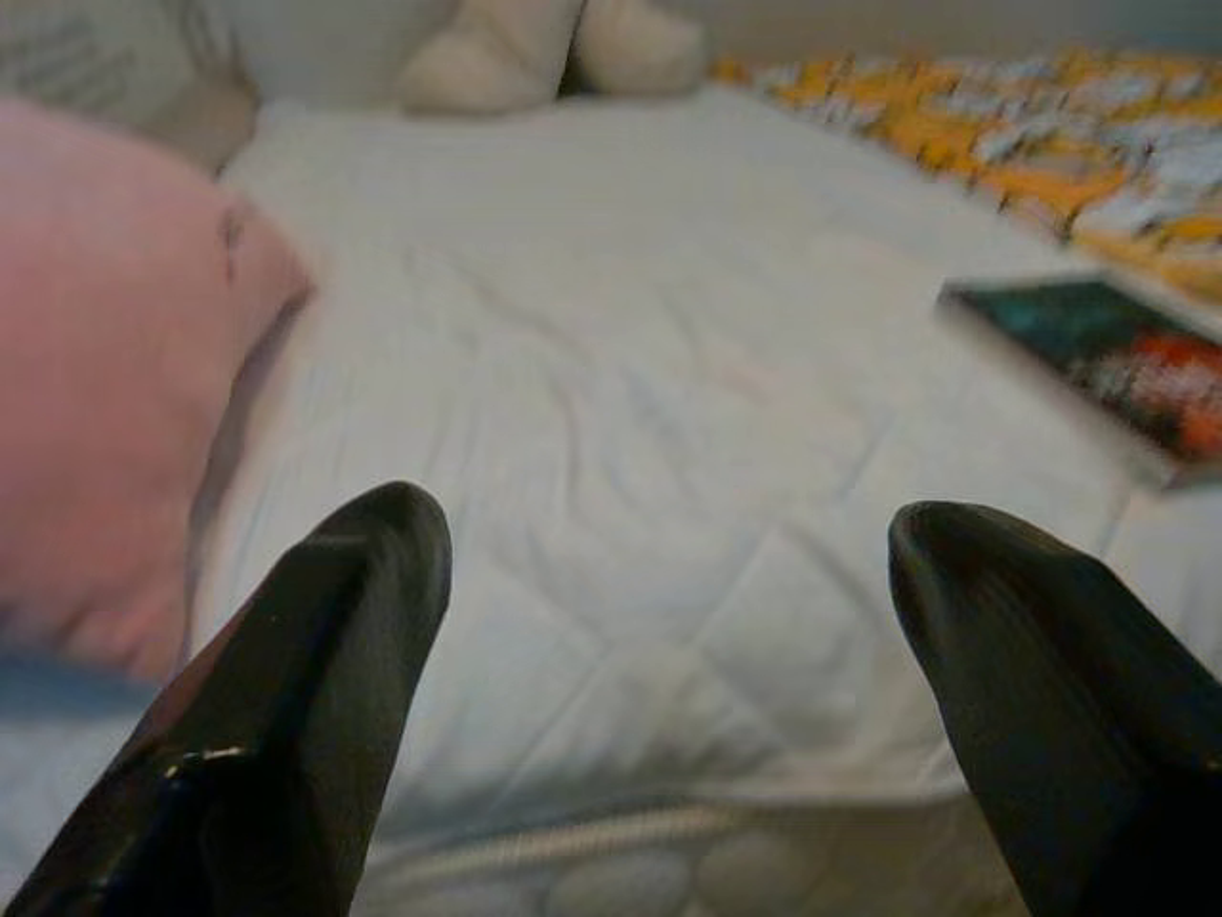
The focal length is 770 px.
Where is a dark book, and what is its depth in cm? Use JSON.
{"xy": [1138, 362], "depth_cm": 47.3}
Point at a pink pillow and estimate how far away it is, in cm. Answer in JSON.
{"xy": [146, 277], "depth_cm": 36.6}
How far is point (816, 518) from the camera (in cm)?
38.4
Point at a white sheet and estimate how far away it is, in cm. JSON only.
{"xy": [638, 333], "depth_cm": 54.1}
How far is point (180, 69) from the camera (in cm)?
101.7
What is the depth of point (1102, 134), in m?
0.931
